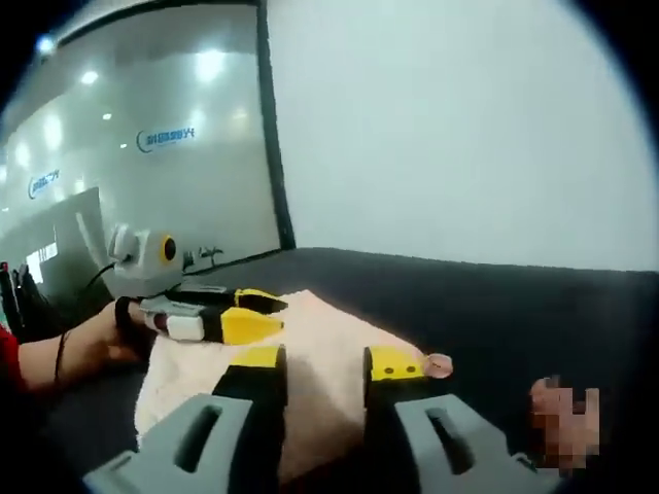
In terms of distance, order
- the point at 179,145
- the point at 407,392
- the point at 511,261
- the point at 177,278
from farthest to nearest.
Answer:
the point at 179,145, the point at 511,261, the point at 177,278, the point at 407,392

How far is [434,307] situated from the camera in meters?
0.23

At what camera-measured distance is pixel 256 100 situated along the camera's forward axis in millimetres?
778

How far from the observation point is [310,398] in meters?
0.09

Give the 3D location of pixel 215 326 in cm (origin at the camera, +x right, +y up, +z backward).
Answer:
(-9.2, -6.6, -15.4)

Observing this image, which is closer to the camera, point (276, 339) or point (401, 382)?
point (401, 382)

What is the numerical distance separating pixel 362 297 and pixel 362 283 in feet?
0.19

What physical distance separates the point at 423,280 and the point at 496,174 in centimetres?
22.7

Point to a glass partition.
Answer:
(154,154)

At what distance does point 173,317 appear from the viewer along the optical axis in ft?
0.46

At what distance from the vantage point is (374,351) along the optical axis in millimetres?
95

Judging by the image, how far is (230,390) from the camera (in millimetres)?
60

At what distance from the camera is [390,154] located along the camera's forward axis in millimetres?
445

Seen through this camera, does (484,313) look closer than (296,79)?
Yes

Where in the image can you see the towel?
(319, 340)

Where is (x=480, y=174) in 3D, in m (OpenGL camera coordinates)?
(0.268, 0.128, -0.300)

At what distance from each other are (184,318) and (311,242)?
25.42 inches

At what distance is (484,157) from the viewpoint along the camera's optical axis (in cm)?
28.3

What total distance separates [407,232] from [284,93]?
28.39 inches
